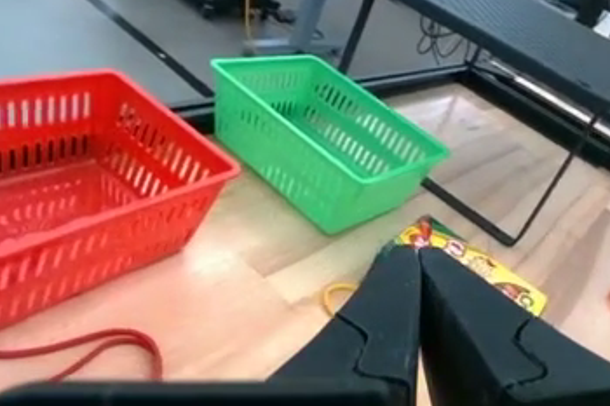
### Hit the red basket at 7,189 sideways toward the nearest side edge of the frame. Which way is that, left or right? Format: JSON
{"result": "left"}

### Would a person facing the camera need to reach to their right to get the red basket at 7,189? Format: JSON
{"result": "yes"}

